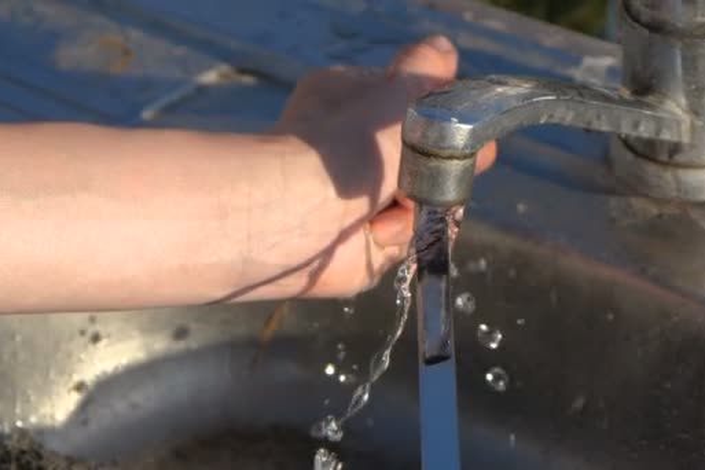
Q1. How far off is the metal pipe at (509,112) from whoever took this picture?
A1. approx. 87.4 cm

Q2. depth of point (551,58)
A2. approx. 108.1 cm

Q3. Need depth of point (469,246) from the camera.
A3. approx. 101.9 cm

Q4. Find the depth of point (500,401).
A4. approx. 104.7 cm

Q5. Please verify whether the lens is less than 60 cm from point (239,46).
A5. no

